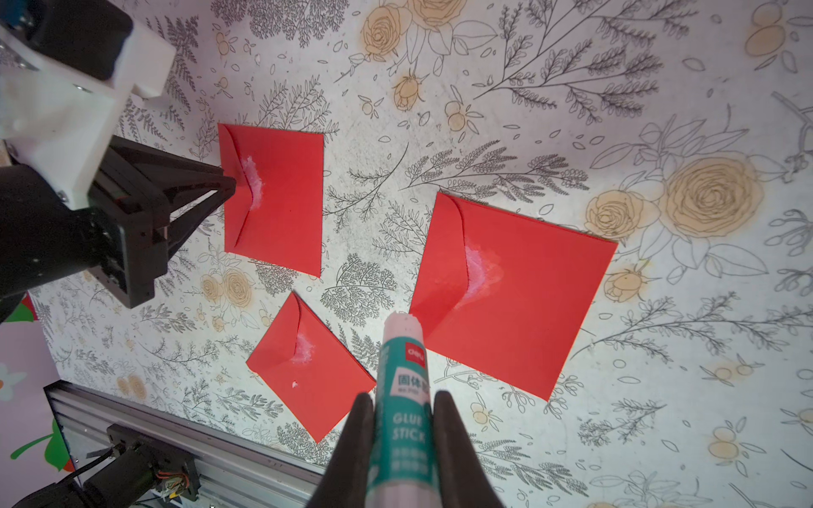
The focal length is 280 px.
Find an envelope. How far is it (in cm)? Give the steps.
Pixel: (509, 276)
Edges: (482, 372), (527, 217)
Apparent size = √((527 − 482)² + (372 − 217)²) = 161 px
Actual size ≈ 10.9 cm
Depth = focal length × actual size / apparent size = 280 × 10.9 / 161 = 19.0 cm
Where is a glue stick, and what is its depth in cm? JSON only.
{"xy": [402, 477], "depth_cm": 6.1}
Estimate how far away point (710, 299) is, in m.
0.152
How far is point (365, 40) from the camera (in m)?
0.189
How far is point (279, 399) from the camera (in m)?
0.301
